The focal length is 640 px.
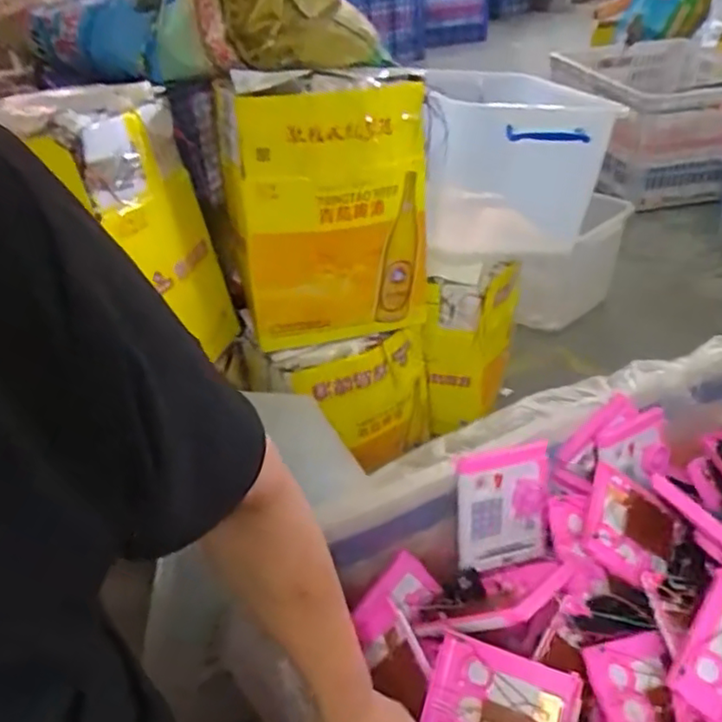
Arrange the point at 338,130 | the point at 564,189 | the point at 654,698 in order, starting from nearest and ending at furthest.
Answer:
the point at 654,698 < the point at 338,130 < the point at 564,189

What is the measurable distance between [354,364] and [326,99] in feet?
1.47

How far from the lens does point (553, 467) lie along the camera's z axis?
927mm

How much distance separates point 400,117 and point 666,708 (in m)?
0.80

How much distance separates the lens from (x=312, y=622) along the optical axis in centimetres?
46.7

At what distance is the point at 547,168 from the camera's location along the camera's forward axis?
1.51 meters

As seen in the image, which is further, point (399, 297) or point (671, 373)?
point (399, 297)

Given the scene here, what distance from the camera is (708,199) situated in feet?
7.72

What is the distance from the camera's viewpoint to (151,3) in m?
1.15

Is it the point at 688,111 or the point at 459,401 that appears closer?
the point at 459,401

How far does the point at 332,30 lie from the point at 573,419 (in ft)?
2.48

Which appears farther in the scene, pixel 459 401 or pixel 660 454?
pixel 459 401

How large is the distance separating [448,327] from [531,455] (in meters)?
0.55

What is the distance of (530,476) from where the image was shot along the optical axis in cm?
84.8

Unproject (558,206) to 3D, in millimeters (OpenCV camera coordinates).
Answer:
(499, -390, 1616)

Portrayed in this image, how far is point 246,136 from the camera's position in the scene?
923 millimetres

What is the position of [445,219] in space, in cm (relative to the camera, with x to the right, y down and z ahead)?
(20.0, -33.5, 151.8)

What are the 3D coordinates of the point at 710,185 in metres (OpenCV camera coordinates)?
(1.269, -0.637, 2.328)

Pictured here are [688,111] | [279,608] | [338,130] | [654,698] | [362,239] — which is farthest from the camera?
[688,111]

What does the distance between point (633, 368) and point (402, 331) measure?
388 mm

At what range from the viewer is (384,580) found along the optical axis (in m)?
0.78

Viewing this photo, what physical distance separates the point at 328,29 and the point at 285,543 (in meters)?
0.94

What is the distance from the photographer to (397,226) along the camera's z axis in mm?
1036
